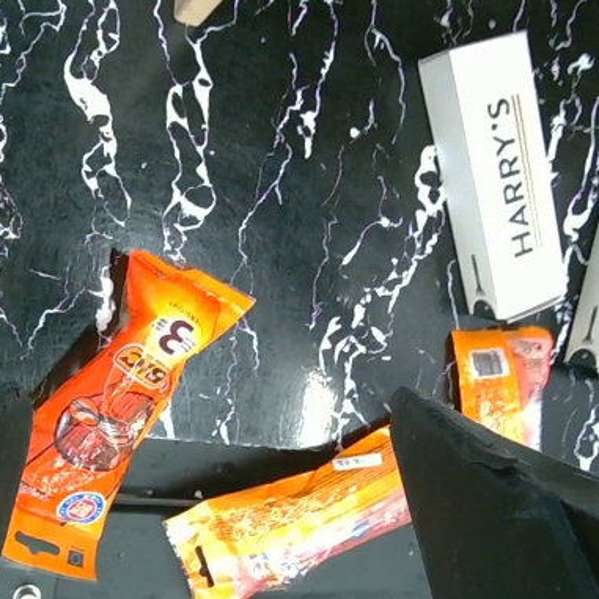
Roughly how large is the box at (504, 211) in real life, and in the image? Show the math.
True size ≈ 16.7 cm
Endpoints: (470, 44), (525, 315)
Size in pixels = √((525 - 470)² + (315 - 44)²) = 277 px
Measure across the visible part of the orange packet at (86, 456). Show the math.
True size ≈ 18.1 cm
Endpoints: (25, 564), (194, 269)
Size in pixels = √((194 - 25)² + (564 - 269)²) = 340 px
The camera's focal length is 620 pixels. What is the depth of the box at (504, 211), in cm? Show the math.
Distance = focal length · true size / size in pixels = 620 · 16.7 / 277 = 37.4 cm
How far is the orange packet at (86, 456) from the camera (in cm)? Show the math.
Distance = focal length · true size / size in pixels = 620 · 18.1 / 340 = 33.0 cm
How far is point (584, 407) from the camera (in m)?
0.458
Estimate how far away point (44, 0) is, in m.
0.304
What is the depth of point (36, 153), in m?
0.311
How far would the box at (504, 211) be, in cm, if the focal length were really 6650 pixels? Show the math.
Distance = focal length · true size / size in pixels = 6650 · 16.7 / 277 = 400.9 cm
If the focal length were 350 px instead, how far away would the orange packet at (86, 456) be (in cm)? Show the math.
Distance = focal length · true size / size in pixels = 350 · 18.1 / 340 = 18.6 cm
